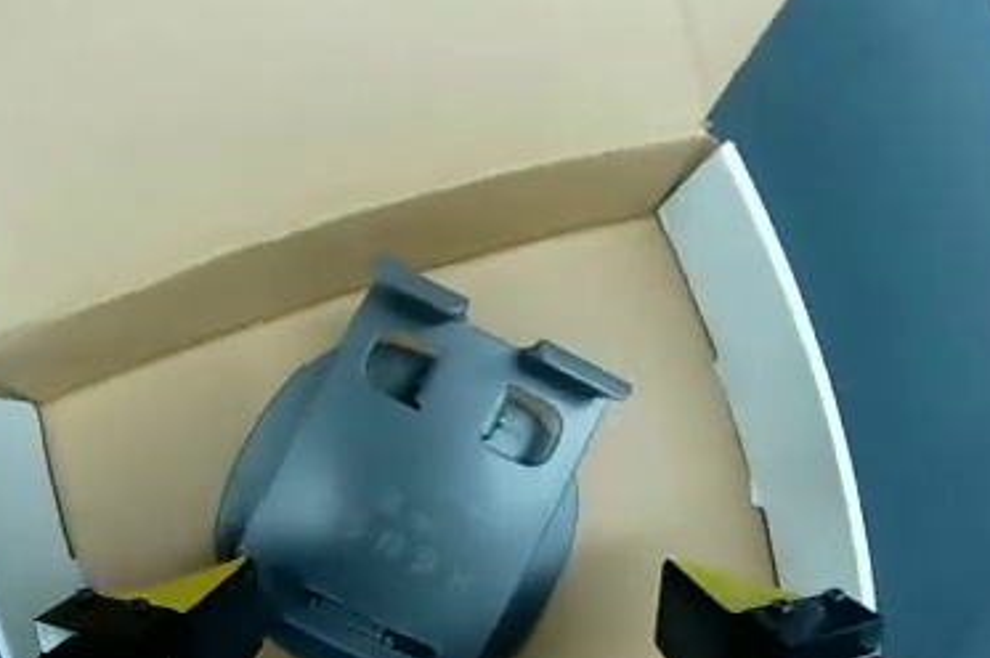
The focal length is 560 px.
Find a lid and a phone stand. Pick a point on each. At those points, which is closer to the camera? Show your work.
Lid: pixel (250, 17), depth ~ 8.6 cm
Phone stand: pixel (410, 531), depth ~ 12.7 cm
Compare the depths: 8.6 < 12.7
Closer to the camera: lid
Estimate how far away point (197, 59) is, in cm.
8.7
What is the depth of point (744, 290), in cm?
13.1
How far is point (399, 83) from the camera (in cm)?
9.9
